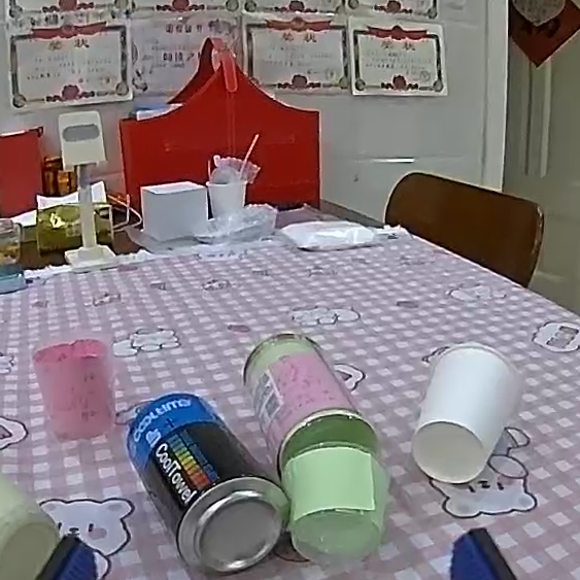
### Tell me the width of the pink cup at <72, 372> in the real world. Give it in meters. Use a full sentence.
The pink cup at <72, 372> is roughly 0.057 m across.

### How long is the pink cup at <72, 372> please? Give it in meters. Use a full sentence.
The span of the pink cup at <72, 372> along its longest direction is 0.080 m.

### distance from camera to the pink cup at <72, 372>? Give it in meters. Use a full sentence.
From the lens, the pink cup at <72, 372> is about 0.456 m away.

